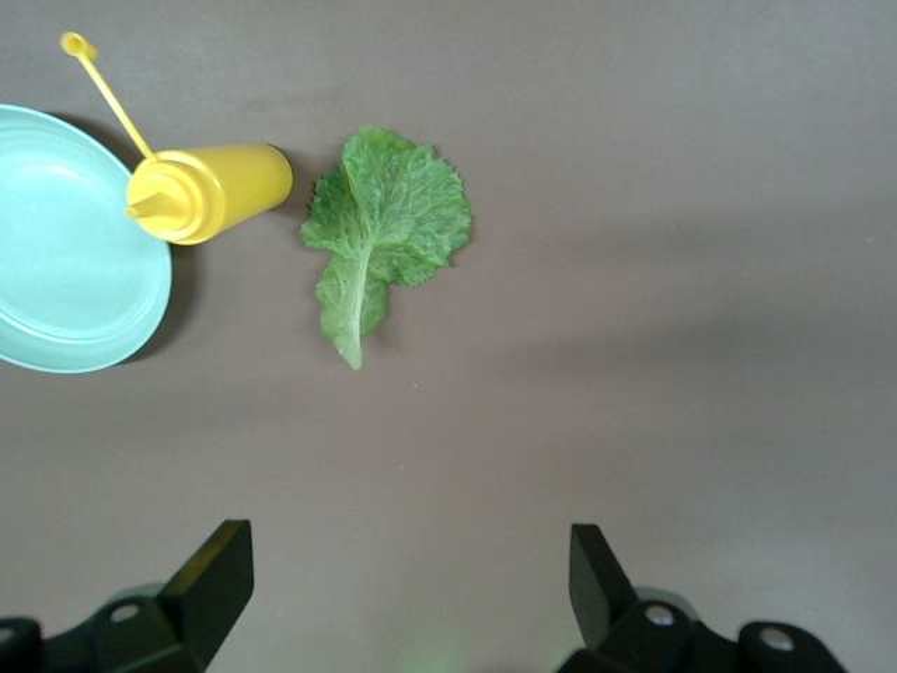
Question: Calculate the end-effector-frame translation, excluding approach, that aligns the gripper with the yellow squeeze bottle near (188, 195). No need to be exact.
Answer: Left: 12 cm and up: 12 cm

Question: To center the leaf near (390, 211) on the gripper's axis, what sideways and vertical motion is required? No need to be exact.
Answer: Left: 3 cm and up: 13 cm

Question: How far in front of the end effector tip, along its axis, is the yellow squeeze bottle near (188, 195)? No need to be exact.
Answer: Approximately 11 cm

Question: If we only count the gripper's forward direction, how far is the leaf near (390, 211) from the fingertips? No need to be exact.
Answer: Approximately 25 cm

